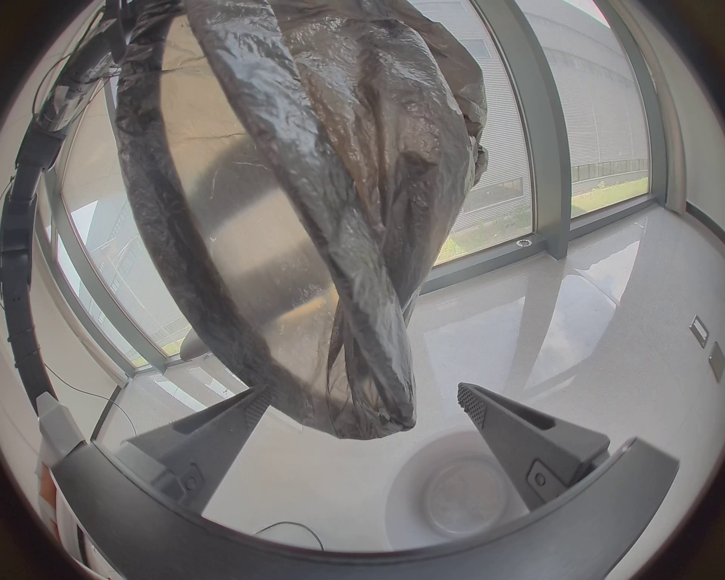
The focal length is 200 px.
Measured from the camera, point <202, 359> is 32.2 cm away.
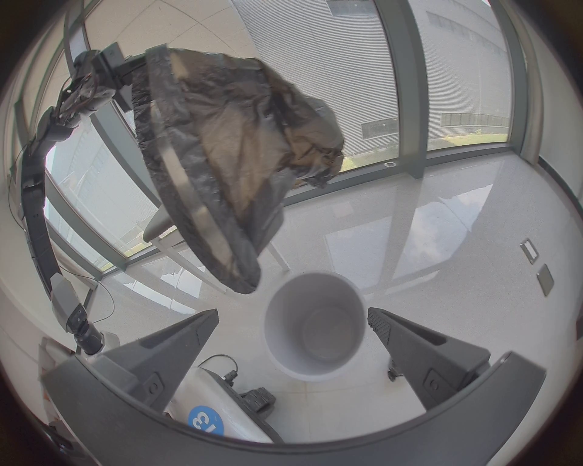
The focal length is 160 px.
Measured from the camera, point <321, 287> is 38.2 cm away.
